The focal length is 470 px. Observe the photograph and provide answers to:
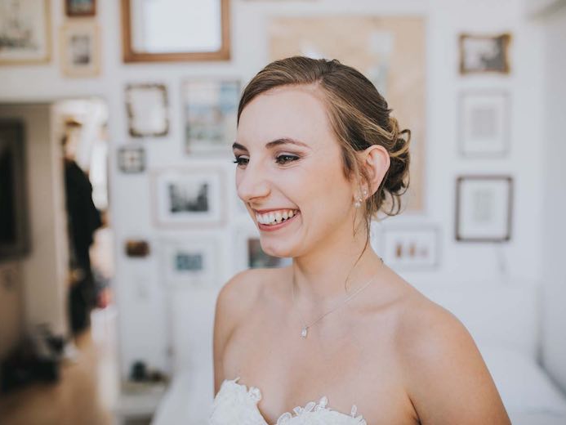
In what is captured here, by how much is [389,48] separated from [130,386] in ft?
8.20

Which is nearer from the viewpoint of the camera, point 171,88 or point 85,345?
point 171,88

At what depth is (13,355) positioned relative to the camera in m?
4.35

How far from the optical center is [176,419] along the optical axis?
2280 millimetres

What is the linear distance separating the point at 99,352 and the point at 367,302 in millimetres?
4370

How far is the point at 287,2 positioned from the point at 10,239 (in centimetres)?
347

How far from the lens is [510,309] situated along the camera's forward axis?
8.77 feet

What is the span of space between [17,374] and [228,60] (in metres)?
3.29

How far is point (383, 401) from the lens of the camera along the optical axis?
3.34ft

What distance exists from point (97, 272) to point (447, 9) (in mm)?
5008

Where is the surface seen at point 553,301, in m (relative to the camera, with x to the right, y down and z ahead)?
(1.48, 0.49, 2.57)

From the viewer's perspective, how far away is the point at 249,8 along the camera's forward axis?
272 centimetres

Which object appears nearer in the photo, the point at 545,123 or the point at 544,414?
the point at 544,414

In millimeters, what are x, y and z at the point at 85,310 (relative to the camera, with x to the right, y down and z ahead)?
(-2217, 1095, 5346)

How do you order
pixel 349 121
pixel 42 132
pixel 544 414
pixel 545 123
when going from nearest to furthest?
1. pixel 349 121
2. pixel 544 414
3. pixel 545 123
4. pixel 42 132

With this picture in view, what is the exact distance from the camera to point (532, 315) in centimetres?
267

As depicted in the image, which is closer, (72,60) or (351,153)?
(351,153)

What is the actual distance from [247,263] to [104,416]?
1.76 meters

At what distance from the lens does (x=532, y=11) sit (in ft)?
8.26

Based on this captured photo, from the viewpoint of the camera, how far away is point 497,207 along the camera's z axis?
108 inches

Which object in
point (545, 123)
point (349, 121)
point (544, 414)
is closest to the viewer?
point (349, 121)

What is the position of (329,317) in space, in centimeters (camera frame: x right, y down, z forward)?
(12, 26, 118)

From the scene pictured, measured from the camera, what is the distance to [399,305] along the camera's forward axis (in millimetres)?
1066
